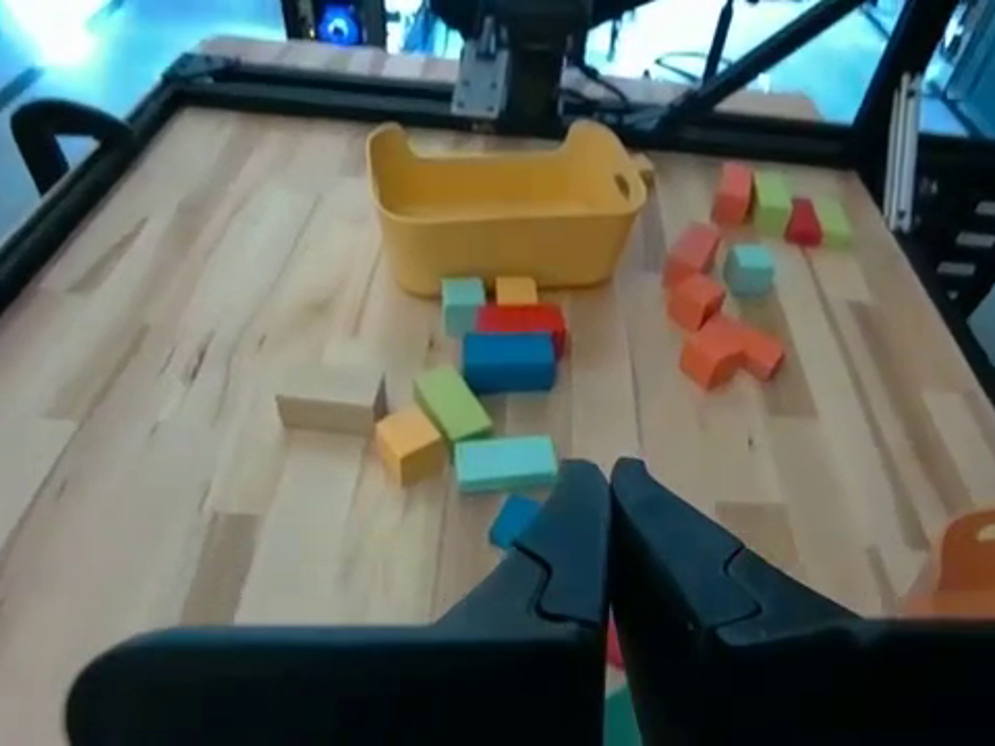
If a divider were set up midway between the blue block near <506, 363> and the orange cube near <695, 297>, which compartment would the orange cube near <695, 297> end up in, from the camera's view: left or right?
Right
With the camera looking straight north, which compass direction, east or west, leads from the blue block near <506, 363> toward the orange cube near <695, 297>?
East
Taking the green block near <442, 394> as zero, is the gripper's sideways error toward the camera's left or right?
Right
